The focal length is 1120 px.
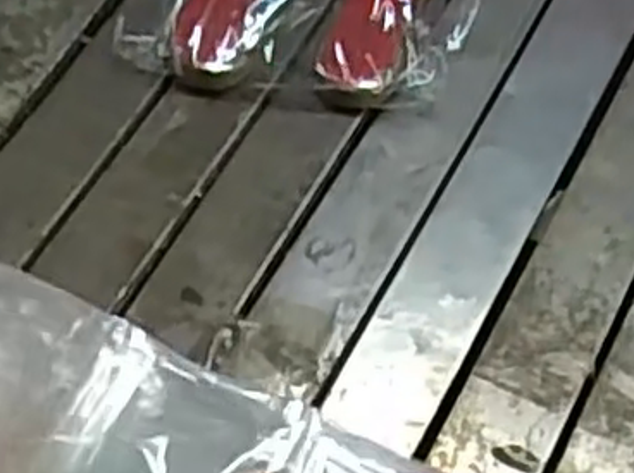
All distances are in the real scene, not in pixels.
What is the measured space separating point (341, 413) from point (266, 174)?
0.549 ft

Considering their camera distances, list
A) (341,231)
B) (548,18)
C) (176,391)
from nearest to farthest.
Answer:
1. (176,391)
2. (341,231)
3. (548,18)

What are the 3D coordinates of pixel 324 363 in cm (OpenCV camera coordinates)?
(0.5, 7.5, 65.6)

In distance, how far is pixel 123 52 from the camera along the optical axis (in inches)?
29.68

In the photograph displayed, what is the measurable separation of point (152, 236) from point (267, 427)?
0.16 meters

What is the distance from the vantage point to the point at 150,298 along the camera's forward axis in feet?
2.23

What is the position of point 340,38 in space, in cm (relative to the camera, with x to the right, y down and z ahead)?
(1.5, -13.0, 73.6)

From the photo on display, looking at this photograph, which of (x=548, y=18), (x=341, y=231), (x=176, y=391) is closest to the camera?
(x=176, y=391)

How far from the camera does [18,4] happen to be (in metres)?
0.78

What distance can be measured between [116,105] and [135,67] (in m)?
0.03

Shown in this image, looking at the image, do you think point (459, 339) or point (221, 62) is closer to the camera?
point (459, 339)

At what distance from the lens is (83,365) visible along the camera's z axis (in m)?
0.61

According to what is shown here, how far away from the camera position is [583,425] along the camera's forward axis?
64.3 cm

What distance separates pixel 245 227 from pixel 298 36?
146 mm

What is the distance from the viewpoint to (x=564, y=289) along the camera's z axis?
2.243ft

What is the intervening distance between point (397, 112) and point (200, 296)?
0.18 metres

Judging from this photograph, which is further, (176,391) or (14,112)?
(14,112)

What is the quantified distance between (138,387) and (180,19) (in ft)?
0.90

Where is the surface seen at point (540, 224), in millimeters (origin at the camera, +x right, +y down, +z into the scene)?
(140, -8, 704)

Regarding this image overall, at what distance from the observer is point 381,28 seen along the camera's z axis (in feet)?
2.42

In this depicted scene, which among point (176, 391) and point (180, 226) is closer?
point (176, 391)

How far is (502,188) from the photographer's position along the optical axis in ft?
2.33

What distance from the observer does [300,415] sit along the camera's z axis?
601 millimetres
